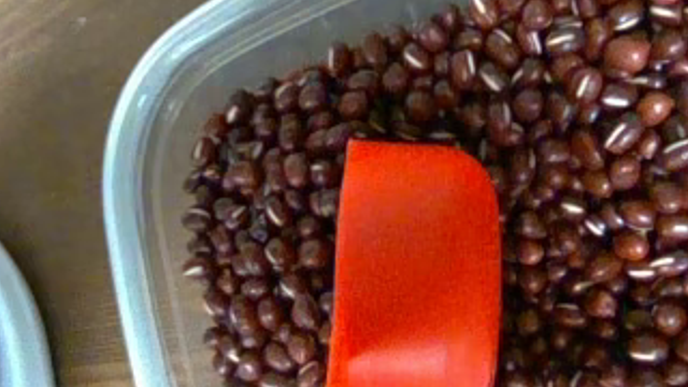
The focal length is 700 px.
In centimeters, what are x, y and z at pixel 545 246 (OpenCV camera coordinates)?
(4.1, 1.1, 14.4)

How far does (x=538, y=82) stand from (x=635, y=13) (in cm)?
2.1

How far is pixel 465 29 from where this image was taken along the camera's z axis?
14.8cm

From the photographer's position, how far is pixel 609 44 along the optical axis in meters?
0.135

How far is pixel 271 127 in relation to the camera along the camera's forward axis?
16.7 cm

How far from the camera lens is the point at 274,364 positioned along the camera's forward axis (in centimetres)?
15.8

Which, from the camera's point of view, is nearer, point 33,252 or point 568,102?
point 568,102

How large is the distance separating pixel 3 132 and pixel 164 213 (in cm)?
18.5

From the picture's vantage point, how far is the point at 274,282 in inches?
6.35

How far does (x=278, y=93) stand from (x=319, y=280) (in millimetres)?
46

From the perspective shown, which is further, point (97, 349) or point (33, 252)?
point (33, 252)

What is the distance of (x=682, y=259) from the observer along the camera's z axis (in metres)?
0.132

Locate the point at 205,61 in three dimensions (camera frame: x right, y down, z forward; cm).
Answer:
(-3.1, -2.9, 15.7)

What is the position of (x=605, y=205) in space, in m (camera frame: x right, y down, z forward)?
(0.052, 0.002, 0.139)

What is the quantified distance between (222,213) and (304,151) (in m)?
0.025

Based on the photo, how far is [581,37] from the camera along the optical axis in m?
0.137

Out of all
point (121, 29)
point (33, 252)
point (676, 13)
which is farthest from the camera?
point (33, 252)

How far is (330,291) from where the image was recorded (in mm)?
153

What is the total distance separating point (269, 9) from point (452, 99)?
1.66 inches

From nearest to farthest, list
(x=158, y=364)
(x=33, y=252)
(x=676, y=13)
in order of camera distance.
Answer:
(x=676, y=13), (x=158, y=364), (x=33, y=252)

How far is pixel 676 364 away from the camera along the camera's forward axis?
0.134m

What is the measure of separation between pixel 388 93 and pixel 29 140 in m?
0.208

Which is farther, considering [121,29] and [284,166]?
[121,29]
